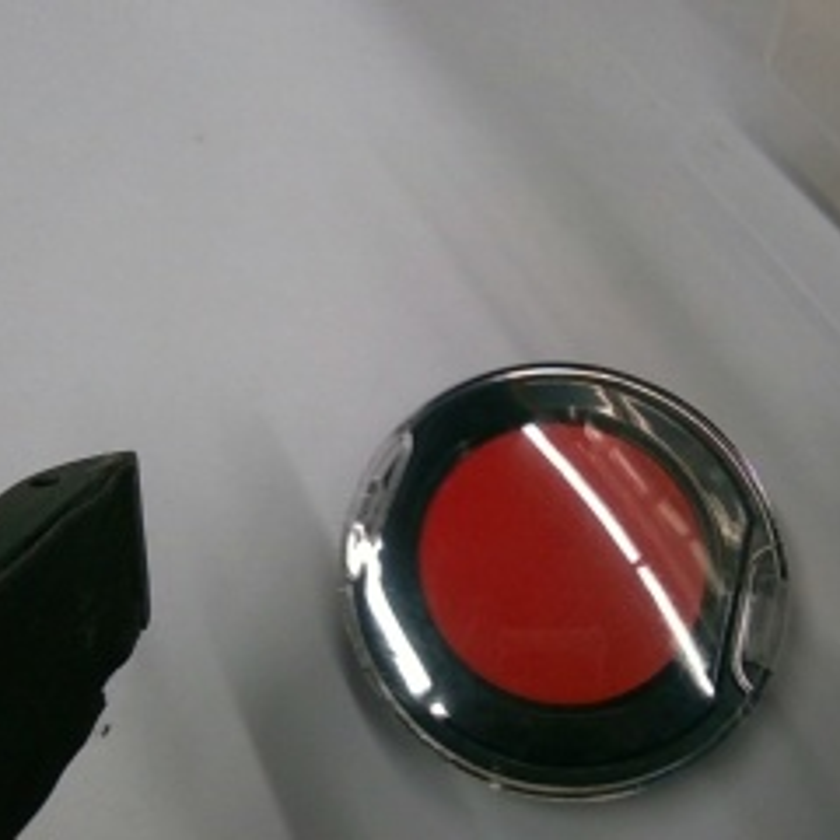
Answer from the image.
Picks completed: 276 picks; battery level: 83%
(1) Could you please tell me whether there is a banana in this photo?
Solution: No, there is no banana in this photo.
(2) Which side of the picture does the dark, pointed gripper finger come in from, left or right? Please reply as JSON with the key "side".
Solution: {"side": "left"}
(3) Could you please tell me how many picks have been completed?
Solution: 276 picks have been completed.
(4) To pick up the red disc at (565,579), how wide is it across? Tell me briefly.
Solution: Around 1.6 inches, I'd say.
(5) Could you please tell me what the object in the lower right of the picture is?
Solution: It looks like a round, shiny black cosmetic compact with a clear lid and a red centre.
